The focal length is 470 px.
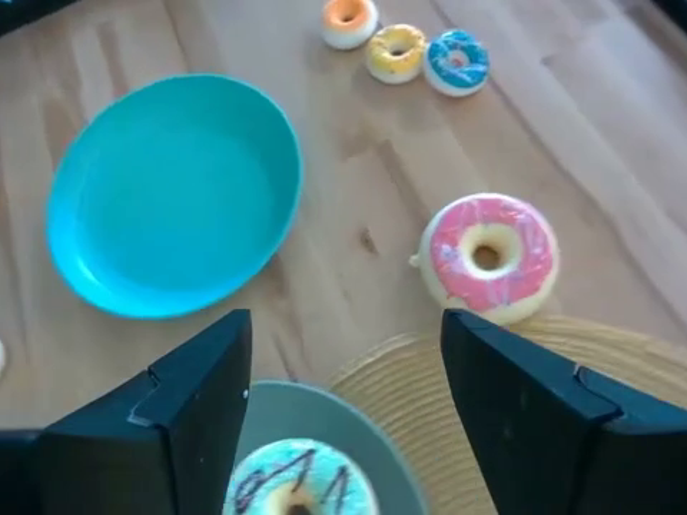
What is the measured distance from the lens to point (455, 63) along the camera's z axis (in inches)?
13.59

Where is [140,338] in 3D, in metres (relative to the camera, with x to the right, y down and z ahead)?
(-0.144, 0.057, 0.322)

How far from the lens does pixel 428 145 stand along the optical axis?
1.149 feet

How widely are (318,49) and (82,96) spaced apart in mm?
219

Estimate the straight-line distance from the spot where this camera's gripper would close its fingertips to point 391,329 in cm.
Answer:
20.0

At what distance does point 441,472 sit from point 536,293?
0.386 ft

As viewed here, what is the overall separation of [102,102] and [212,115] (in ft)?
0.381

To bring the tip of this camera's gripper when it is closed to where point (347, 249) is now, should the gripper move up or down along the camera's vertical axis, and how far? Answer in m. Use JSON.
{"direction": "up", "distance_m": 0.024}

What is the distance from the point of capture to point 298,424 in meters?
0.276

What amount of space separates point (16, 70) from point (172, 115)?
195mm

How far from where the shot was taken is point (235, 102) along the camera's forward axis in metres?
0.366

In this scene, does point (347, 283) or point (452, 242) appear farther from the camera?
point (347, 283)

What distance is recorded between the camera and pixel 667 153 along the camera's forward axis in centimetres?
32.8

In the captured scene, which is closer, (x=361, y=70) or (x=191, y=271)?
(x=191, y=271)

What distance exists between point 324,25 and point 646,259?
29.4 centimetres

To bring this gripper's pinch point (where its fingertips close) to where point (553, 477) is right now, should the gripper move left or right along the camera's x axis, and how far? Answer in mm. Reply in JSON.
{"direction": "right", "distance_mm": 27}

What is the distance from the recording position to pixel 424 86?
36.9 cm

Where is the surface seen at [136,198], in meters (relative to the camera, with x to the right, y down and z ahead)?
(-0.163, -0.047, 0.358)

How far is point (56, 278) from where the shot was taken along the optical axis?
346 mm

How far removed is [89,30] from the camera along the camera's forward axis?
436mm

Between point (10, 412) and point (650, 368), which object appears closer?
point (650, 368)

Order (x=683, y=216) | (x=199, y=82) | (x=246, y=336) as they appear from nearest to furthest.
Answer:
1. (x=246, y=336)
2. (x=683, y=216)
3. (x=199, y=82)

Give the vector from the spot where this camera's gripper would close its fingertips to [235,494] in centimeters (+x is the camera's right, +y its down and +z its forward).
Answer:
(-5.8, 10.2, 12.3)

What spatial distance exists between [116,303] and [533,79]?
13.70 inches

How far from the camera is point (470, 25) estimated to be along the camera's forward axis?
385mm

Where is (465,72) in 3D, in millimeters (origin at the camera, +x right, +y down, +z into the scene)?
(88, -134, 343)

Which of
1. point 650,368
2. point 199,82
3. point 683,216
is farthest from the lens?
point 199,82
